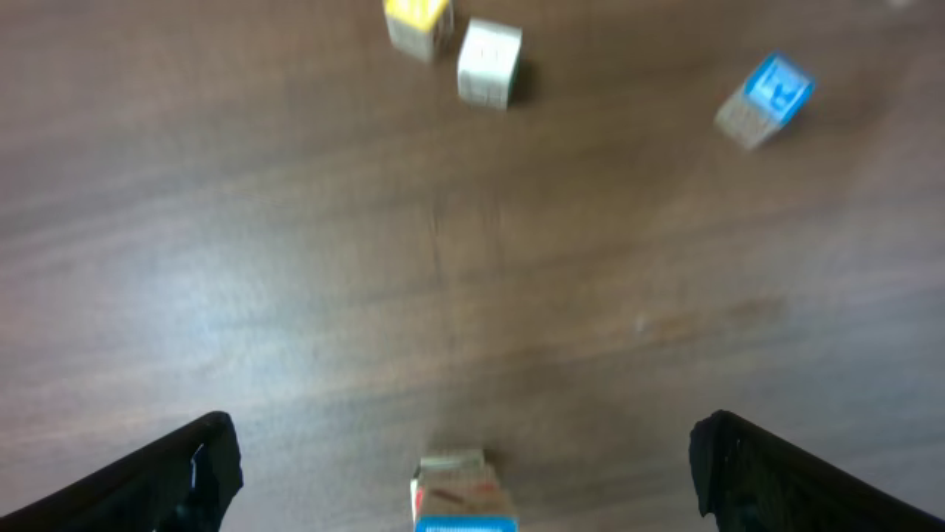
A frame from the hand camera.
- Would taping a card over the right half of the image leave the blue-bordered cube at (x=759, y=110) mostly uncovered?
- no
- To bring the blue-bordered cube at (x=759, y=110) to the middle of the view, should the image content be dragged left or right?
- left
